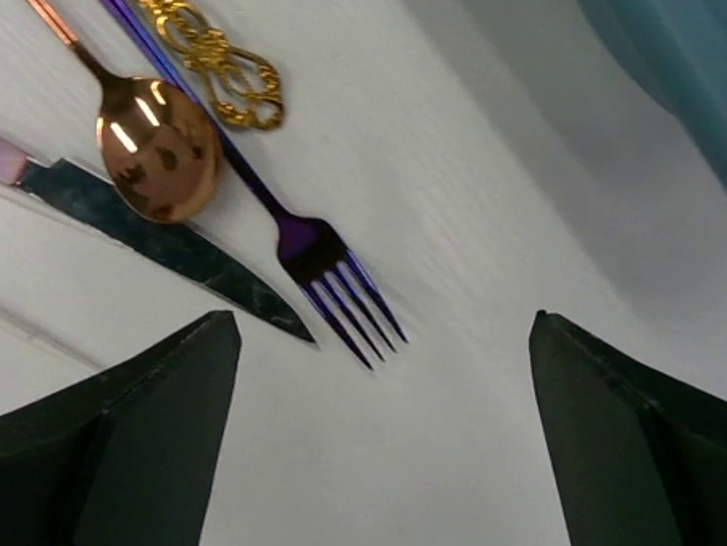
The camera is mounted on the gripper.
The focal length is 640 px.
Query: Judging by depth only, is pixel (83, 437) nearer to the viewer than pixel (307, 411)? Return a boolean.
Result: true
Query: Pixel (436, 379) and the thin purple metal fork near (303, 240): distance? No need to be exact.
Result: 8 centimeters
Query: Tell me the distance between the camera and the thin purple metal fork near (303, 240). No need to be exact.
Result: 23 centimeters
Query: What is the depth separation between pixel (145, 430) and pixel (450, 121), the farther of the two? No need to be exact.
Result: 13 centimeters
Query: How far is pixel (26, 495) from where the picture was taken? No need to be exact.
Result: 7 centimeters
